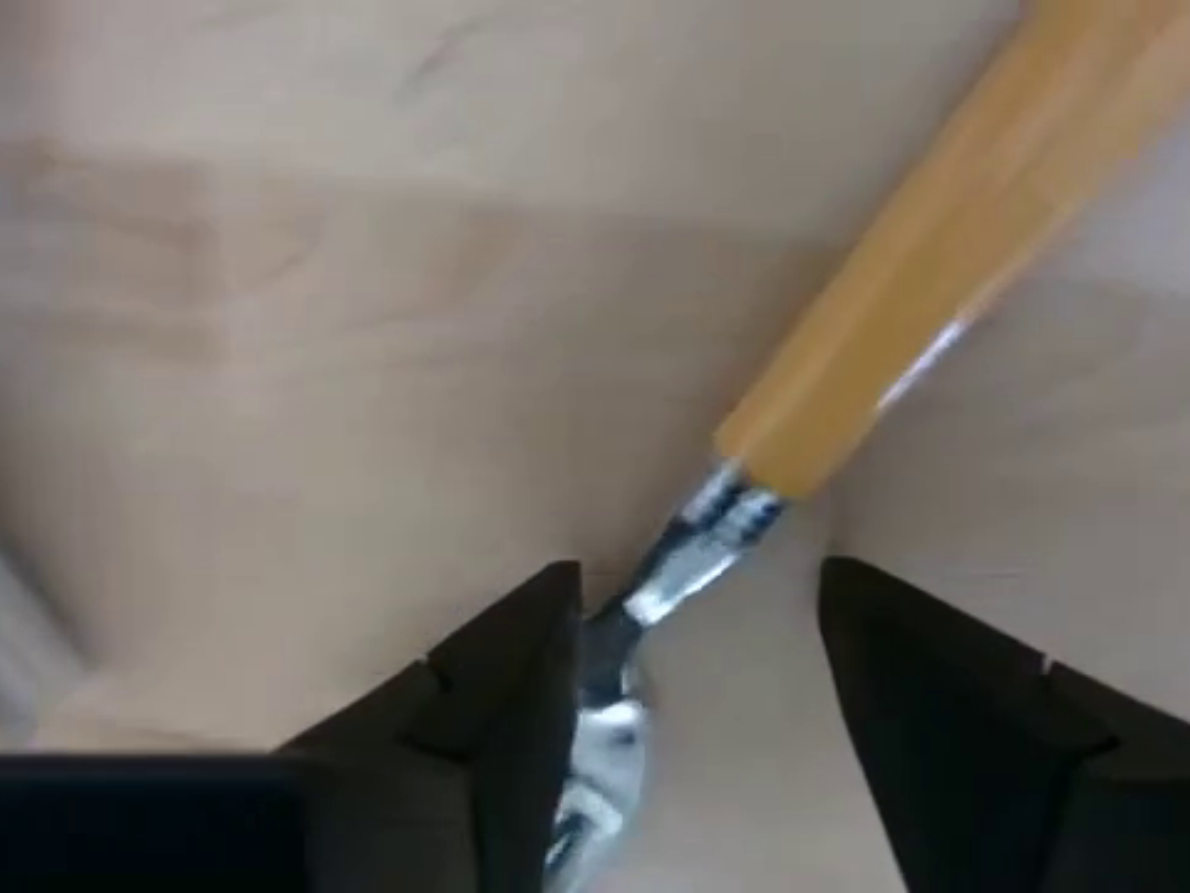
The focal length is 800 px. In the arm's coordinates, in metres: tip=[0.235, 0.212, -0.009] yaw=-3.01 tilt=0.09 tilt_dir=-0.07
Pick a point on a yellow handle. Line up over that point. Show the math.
Yellow handle: at (1104, 63)
Going straight down, the gripper lands at: (704, 587)
Gap right in the picture: about 0.037 m
Gap up in the picture: about 0.064 m
Picture right, in the arm's axes = (cos(yaw), sin(yaw)) = (cos(-3.01), sin(-3.01)) = (-0.991, -0.131)
Picture up, in the arm's axes = (-sin(yaw), cos(yaw)) = (0.131, -0.991)
Move = gap right * picture right + gap up * picture up = 0.037 * (-0.991, -0.131) + 0.064 * (0.131, -0.991) = (-0.028, -0.068) m
New position = tip + move = (0.235, 0.212) + (-0.028, -0.068) = (0.207, 0.144) m
Distance to move = sqrt((-0.028)^2 + (-0.068)^2) = 0.074 m
Already lined up (within 0.02 m)? 0.074 >= 0.02, so no
